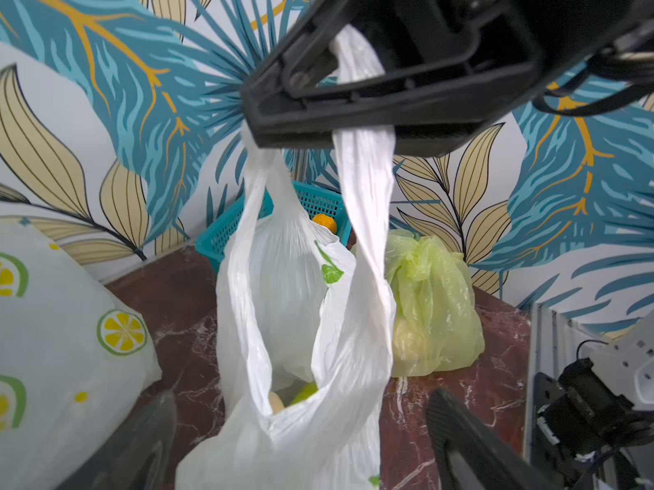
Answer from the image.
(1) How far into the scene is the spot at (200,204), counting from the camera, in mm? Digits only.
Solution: 659
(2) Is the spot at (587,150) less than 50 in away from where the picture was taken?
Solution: yes
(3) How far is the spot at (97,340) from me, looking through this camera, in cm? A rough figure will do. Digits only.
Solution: 32
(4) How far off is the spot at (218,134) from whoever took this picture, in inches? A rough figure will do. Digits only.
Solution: 25
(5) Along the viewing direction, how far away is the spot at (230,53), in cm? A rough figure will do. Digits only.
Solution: 57
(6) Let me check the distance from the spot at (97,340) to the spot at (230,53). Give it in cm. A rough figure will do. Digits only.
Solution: 56
